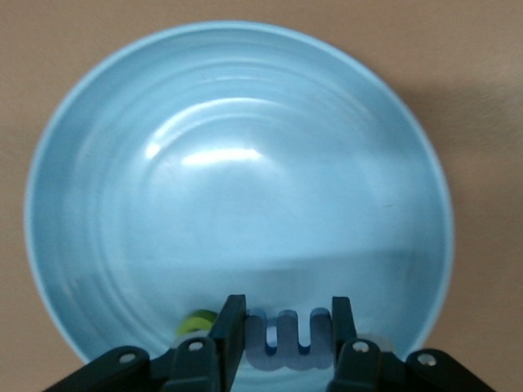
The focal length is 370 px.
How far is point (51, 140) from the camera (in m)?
0.168
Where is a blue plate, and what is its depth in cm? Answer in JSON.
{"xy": [229, 157], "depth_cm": 18.8}
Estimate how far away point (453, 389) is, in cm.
9.6
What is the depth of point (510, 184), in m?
0.188
